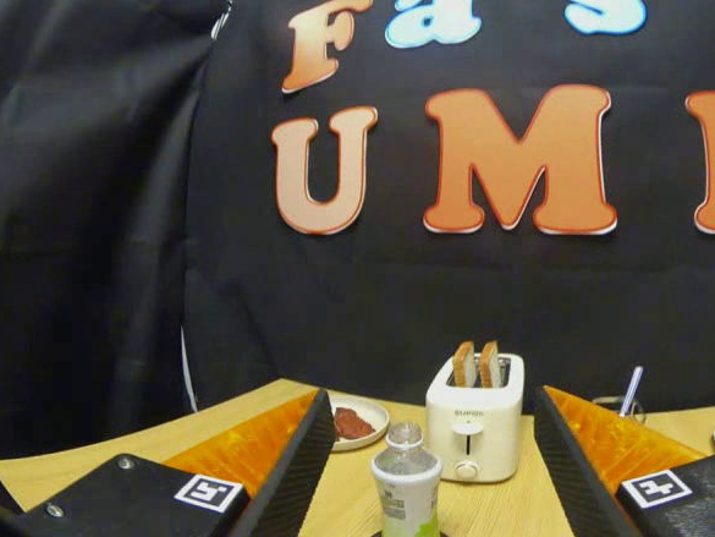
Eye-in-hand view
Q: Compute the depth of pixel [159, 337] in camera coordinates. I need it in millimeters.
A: 1060 millimeters
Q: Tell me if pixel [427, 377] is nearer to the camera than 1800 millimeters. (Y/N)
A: Y
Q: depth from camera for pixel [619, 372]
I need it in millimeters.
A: 565 millimeters
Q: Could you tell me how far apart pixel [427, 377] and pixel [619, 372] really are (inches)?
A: 14.3 inches
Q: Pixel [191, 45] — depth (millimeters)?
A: 1100 millimeters
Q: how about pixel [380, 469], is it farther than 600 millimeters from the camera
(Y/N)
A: N
